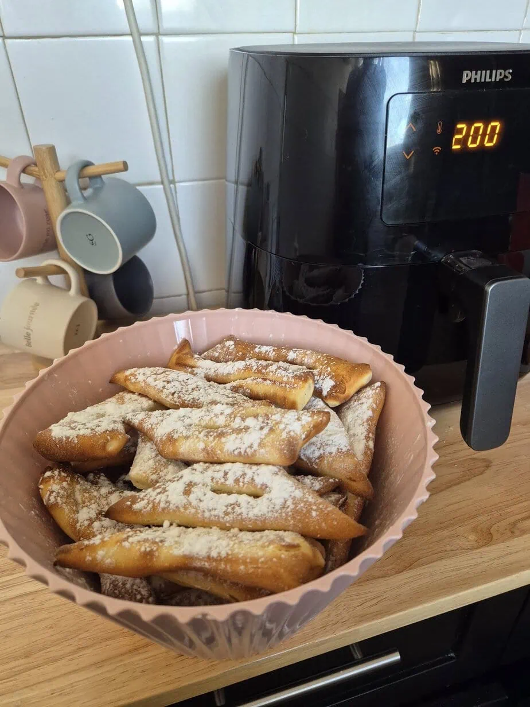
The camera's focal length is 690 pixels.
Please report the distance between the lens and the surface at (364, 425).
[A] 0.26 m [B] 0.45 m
[B] 0.45 m
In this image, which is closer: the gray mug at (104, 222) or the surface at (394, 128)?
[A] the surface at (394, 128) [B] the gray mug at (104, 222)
[A] the surface at (394, 128)
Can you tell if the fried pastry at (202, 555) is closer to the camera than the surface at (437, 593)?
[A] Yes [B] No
[A] Yes
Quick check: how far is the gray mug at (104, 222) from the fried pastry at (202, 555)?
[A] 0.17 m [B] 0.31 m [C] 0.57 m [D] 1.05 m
[B] 0.31 m
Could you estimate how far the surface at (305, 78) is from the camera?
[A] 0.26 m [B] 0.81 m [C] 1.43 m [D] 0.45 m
[D] 0.45 m
